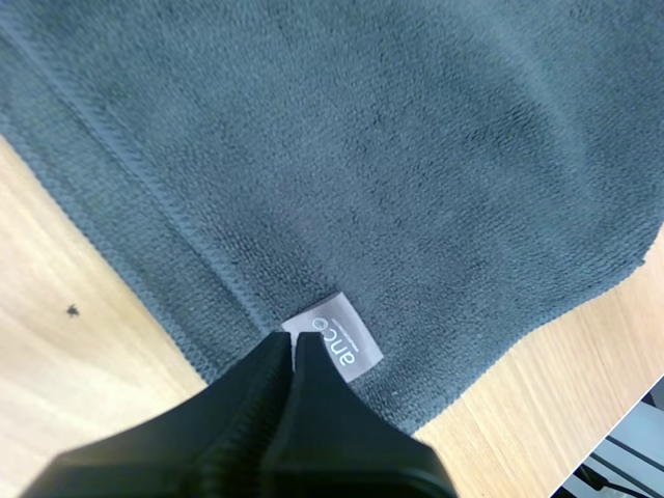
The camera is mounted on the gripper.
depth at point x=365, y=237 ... 0.14 meters
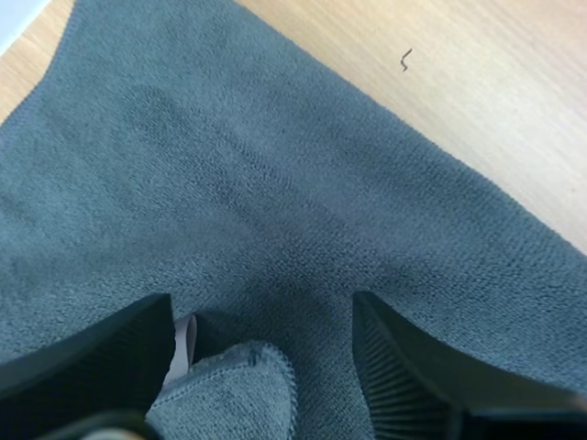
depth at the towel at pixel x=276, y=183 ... 0.15 meters
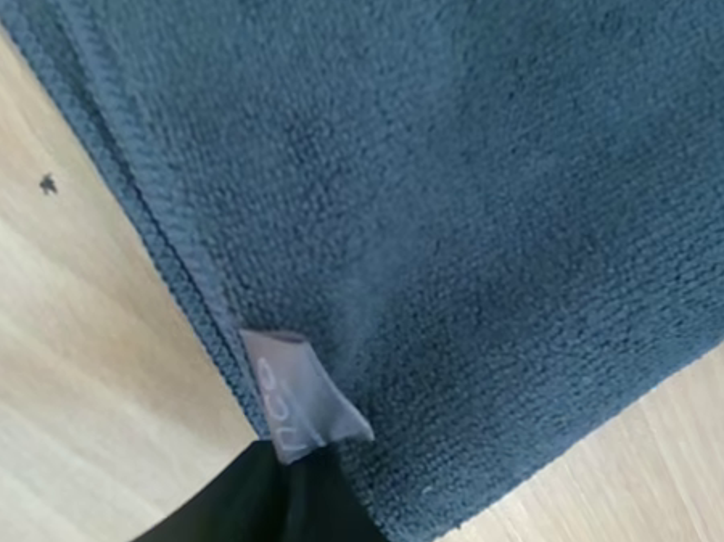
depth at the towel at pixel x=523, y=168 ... 0.15 meters
